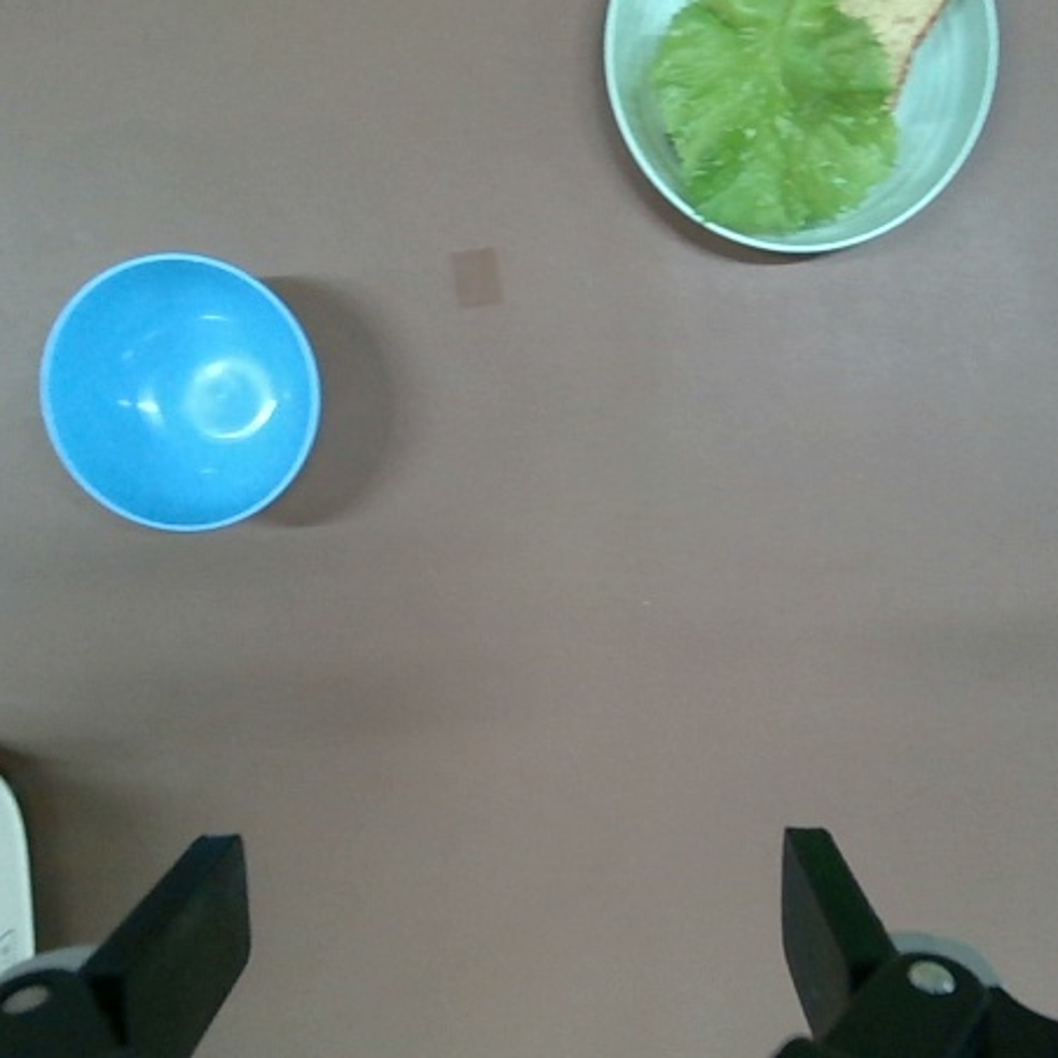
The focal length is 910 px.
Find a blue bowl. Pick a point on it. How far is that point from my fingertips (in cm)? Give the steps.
Where the fingertips would meet: pixel (519, 849), depth ≈ 16.4 cm
Blue bowl: pixel (181, 373), depth ≈ 48.8 cm
Forward = object depth − fingertip depth = 48.8 − 16.4 = 32.4 cm
Right of the fingertips ≈ -20.3 cm
Down from the fingertips ≈ -13.4 cm
Straight-line distance = √(forward² + right² + down²) = √(32.4² + (-20.3)² + (-13.4)²) = 40.5 cm
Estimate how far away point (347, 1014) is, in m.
0.542
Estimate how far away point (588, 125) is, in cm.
47.6
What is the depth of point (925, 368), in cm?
49.8
